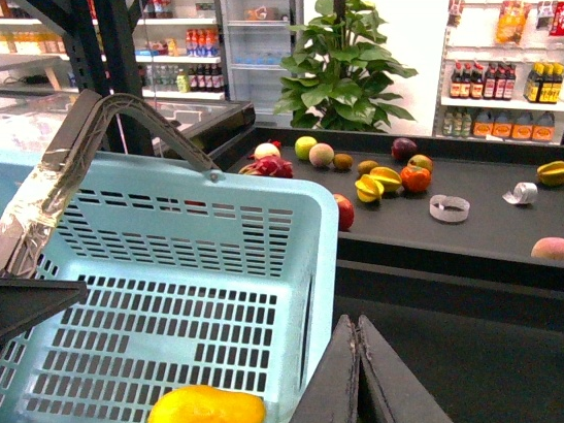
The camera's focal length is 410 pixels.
1. sideways move needed to align with the mango? In cm, please.
11.8 cm to the left to line up with the mango.
2. How far to go forward till I'm level with the mango? In cm, please.
I'd say 20.2 cm.
